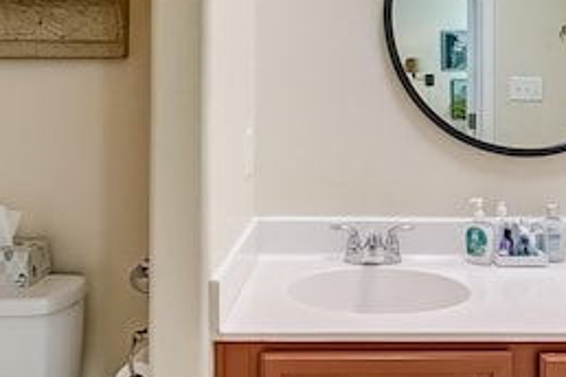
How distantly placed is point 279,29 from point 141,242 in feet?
2.32

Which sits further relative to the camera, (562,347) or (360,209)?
(360,209)

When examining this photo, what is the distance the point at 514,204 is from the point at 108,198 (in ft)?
3.74

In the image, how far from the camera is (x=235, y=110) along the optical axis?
5.00 ft

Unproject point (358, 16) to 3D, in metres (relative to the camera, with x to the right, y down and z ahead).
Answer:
(0.22, -0.49, 1.73)

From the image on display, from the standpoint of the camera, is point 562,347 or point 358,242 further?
point 358,242

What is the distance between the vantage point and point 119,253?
184 cm

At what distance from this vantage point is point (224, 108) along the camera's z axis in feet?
4.57

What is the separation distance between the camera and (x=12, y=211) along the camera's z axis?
182 centimetres

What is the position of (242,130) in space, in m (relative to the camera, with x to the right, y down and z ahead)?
(-0.10, -0.15, 1.61)

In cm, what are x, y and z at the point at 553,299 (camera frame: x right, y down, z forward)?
(62, 25, 141)

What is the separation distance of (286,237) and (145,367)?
0.54 metres

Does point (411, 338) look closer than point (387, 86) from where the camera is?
Yes

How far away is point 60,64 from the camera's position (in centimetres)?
178

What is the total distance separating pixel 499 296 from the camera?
1450 mm

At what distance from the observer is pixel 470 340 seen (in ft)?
4.15

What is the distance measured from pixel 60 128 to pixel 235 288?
28.4 inches

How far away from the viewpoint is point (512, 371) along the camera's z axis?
4.14 ft

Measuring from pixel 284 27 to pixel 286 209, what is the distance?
20.4 inches

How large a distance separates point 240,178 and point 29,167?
63cm

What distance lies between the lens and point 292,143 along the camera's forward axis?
5.89 feet
